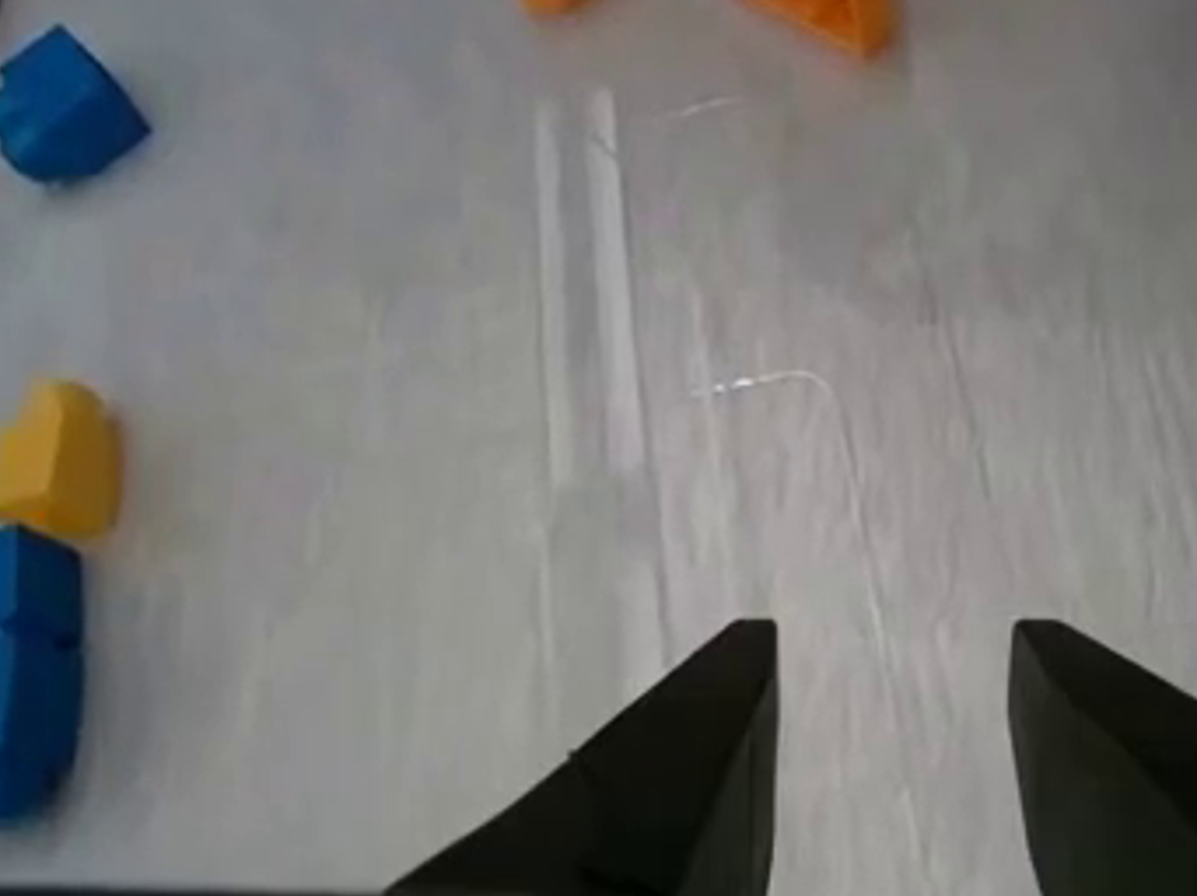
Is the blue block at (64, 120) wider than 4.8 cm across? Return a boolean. True
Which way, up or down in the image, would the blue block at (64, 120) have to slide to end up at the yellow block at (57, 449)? down
